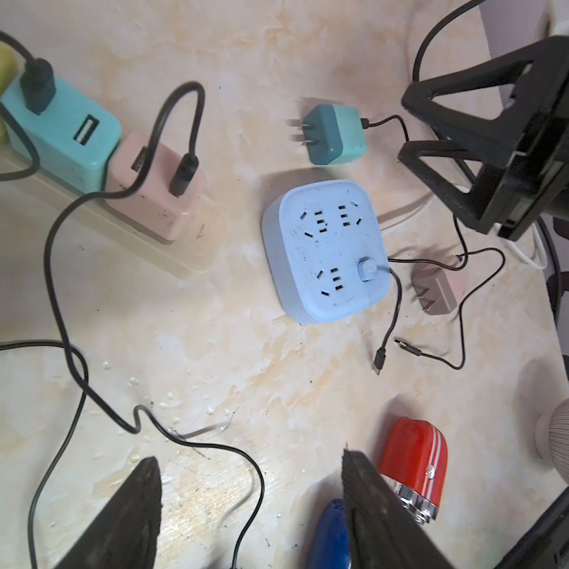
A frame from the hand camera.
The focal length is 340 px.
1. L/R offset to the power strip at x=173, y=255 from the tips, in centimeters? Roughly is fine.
left by 4
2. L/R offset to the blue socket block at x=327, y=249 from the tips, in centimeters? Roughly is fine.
right by 6
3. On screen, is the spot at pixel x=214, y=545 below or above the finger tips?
below
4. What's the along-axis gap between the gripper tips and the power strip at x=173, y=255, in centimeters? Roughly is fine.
12
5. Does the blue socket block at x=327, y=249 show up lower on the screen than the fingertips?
no
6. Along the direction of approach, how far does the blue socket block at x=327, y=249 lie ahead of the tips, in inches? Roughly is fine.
7
